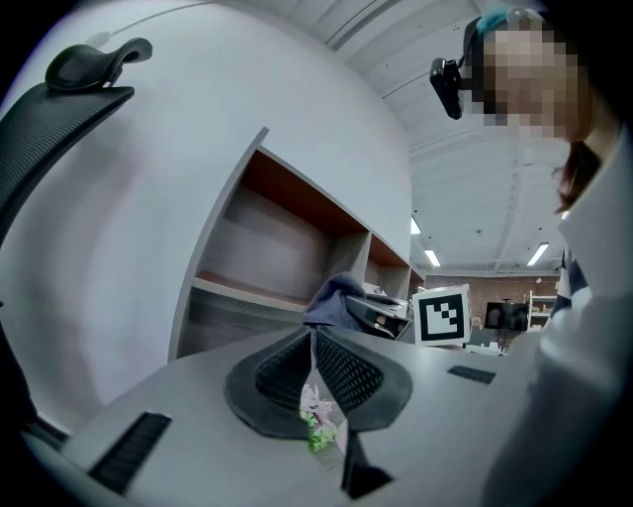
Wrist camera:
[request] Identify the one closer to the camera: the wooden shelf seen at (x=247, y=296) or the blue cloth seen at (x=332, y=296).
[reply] Of the wooden shelf seen at (x=247, y=296) and the blue cloth seen at (x=332, y=296), nearest the camera position is the wooden shelf.
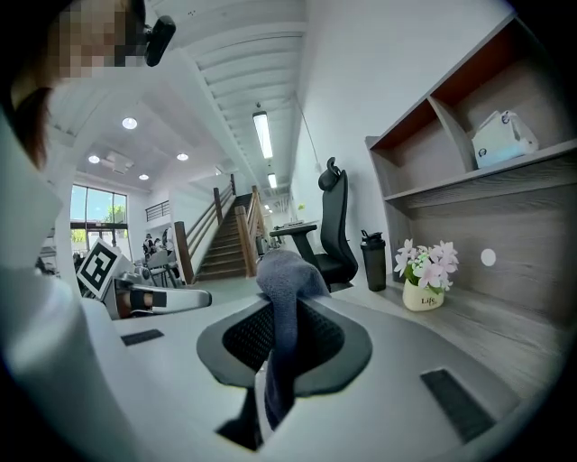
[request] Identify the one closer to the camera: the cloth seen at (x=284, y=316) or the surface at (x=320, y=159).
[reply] Of the cloth seen at (x=284, y=316) and the surface at (x=320, y=159), nearest the camera position is the cloth seen at (x=284, y=316).
